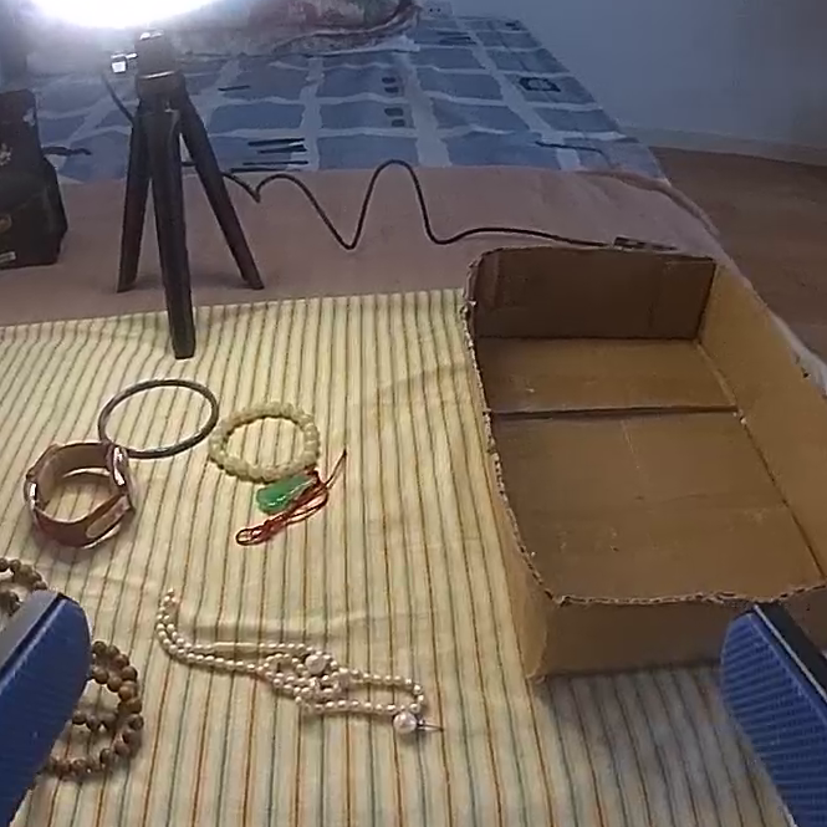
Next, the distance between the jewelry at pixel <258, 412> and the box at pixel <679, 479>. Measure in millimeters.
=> distance from the jewelry at pixel <258, 412> to the box at pixel <679, 479> is roughly 230 millimeters
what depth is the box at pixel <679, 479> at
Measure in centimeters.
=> From where the picture was taken, the box at pixel <679, 479> is about 37.7 centimeters away.
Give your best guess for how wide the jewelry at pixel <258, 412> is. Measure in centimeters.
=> For the jewelry at pixel <258, 412>, the width is 5.9 centimeters.
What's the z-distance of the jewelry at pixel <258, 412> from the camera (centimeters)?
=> The jewelry at pixel <258, 412> lies at roughly 42.1 centimeters from the camera.
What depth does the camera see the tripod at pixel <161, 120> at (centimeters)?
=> The tripod at pixel <161, 120> lies at roughly 43.9 centimeters from the camera.
